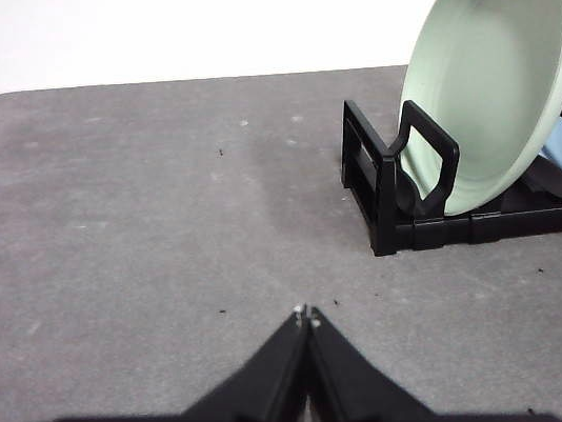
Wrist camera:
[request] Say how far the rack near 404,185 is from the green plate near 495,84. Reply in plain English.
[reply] As the crow flies, the rack near 404,185 to the green plate near 495,84 is 9.8 cm.
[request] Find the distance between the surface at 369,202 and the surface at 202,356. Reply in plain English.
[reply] The straight-line distance between the surface at 369,202 and the surface at 202,356 is 17.6 cm.
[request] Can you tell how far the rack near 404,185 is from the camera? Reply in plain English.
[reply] The distance from the camera to the rack near 404,185 is 37.1 cm.
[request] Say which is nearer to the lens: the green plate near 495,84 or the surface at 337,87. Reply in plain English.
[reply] Of the green plate near 495,84 and the surface at 337,87, the camera is closer to the green plate near 495,84.
